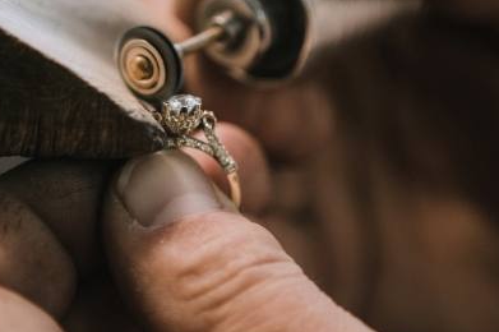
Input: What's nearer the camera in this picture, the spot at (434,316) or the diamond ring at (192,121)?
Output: the diamond ring at (192,121)
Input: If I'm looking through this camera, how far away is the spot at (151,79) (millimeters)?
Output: 157 millimeters
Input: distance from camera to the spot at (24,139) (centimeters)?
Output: 14.5 centimeters
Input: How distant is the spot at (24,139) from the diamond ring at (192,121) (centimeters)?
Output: 2.4 centimeters
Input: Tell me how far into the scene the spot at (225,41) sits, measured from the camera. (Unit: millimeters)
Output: 186 millimeters
